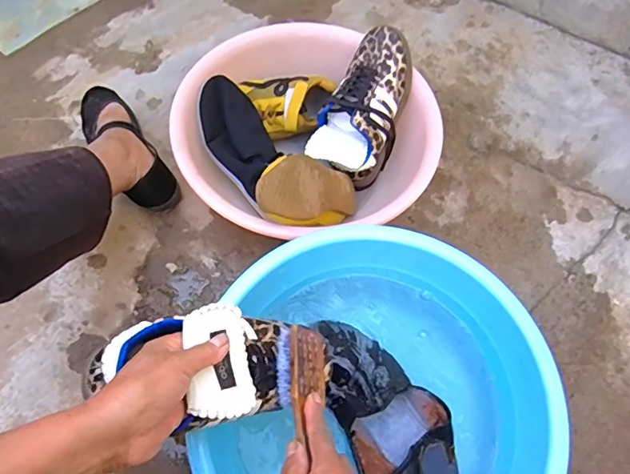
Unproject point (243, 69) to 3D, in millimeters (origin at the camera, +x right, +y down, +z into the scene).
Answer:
(-111, -259, 747)

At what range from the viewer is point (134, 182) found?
2.145 ft

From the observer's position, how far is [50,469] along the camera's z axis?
0.981 ft

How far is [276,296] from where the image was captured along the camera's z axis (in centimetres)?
58.0

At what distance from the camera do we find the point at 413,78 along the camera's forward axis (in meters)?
0.717

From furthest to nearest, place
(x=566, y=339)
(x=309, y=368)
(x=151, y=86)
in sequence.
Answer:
(x=151, y=86)
(x=566, y=339)
(x=309, y=368)

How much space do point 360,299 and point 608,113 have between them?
0.578 meters

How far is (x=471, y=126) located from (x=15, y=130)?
2.545ft

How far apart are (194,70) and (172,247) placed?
260mm

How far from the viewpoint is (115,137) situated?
65.4 centimetres

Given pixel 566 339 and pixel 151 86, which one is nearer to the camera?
pixel 566 339

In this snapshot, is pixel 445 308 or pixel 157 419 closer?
pixel 157 419

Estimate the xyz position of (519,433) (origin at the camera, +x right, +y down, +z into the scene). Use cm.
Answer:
(21.4, 20.5, 50.5)

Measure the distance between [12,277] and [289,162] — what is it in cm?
31.8

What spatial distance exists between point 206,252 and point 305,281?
18.2 centimetres

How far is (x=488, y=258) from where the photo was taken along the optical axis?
2.351ft

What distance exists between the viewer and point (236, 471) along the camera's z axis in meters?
0.472

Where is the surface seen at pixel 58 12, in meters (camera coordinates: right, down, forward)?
(-0.500, -0.438, 0.943)

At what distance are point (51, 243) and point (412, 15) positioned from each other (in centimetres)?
77.9

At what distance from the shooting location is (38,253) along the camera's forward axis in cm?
48.1

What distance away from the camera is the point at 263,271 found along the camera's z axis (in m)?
0.539

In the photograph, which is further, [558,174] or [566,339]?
[558,174]

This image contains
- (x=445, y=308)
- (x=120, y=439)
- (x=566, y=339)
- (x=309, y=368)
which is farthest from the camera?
(x=566, y=339)
